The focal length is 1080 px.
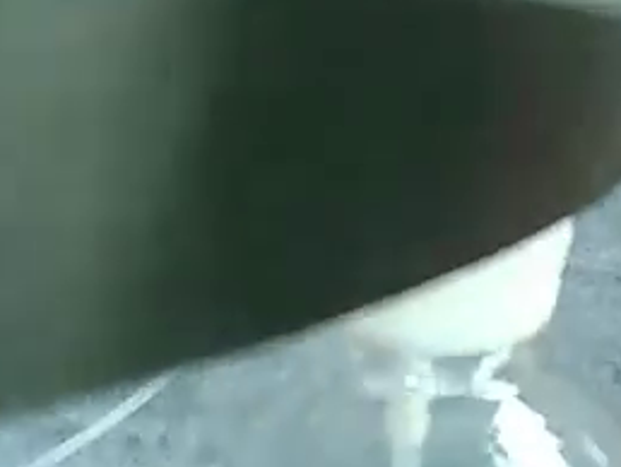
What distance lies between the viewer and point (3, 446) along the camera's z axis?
28.5 cm

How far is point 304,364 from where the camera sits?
0.287m

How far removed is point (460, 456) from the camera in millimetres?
97

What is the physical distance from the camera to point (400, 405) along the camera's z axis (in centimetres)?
9.9
